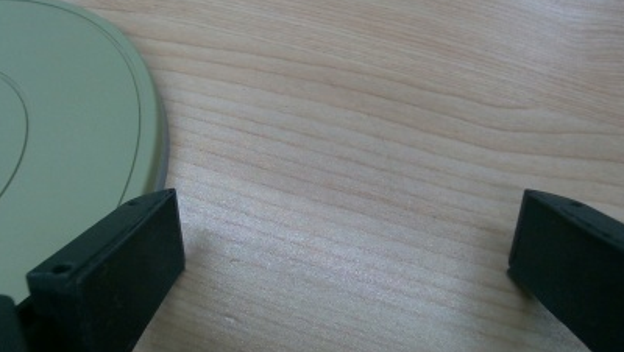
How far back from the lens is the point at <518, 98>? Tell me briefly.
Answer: The estimated depth of the point at <518, 98> from the camera is 11.9 centimeters.
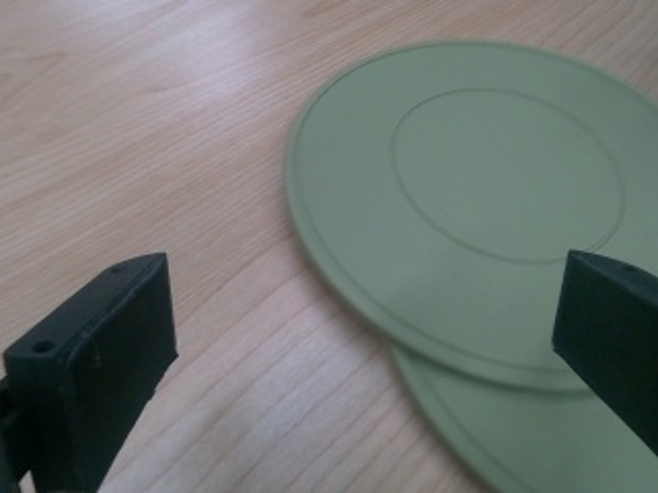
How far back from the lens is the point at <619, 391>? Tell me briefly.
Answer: The estimated depth of the point at <619, 391> from the camera is 7.8 centimeters.
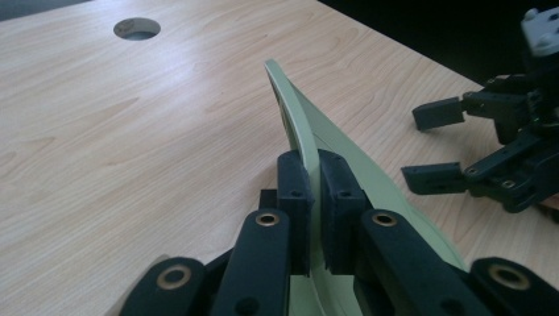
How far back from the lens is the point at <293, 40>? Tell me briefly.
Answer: The estimated depth of the point at <293, 40> from the camera is 35.3 centimeters.
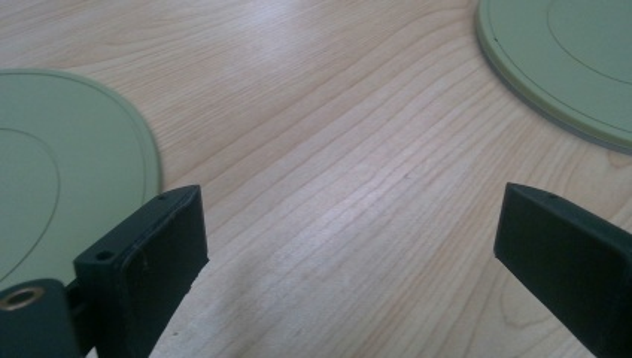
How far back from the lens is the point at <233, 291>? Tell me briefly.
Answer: The estimated depth of the point at <233, 291> from the camera is 12.3 centimeters.
